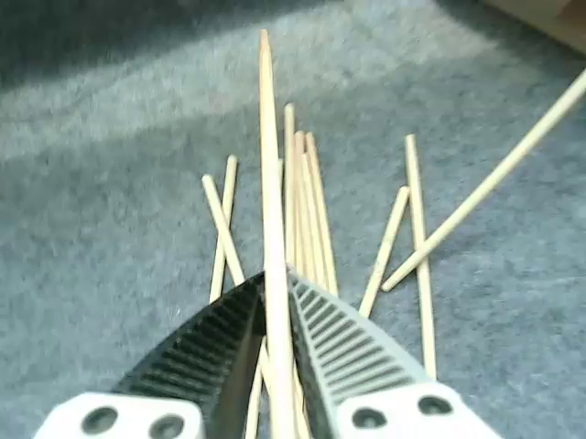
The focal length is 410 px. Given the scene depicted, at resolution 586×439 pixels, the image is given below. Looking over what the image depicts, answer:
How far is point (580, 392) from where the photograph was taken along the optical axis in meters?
0.206

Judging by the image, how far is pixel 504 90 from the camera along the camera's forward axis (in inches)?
9.17

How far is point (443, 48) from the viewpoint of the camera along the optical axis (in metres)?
0.240

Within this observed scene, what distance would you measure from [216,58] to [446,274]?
0.182 meters

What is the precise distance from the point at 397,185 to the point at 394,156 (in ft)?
0.054

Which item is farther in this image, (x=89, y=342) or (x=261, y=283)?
(x=89, y=342)

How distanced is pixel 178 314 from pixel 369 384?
16.2cm

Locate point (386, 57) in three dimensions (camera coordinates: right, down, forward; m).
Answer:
(0.055, -0.095, 0.242)

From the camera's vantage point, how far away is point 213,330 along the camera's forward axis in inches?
4.03

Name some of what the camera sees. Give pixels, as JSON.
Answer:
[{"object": "single wooden chopstick", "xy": [268, 137]}]

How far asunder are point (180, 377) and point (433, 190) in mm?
179

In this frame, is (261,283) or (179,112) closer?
(261,283)

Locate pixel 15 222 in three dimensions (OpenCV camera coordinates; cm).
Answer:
(-16.2, 0.2, 24.2)

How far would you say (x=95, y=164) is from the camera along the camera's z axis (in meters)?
0.244

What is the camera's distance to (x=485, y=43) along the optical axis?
239 mm

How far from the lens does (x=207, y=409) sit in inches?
3.10

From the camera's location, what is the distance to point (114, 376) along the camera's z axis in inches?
8.82
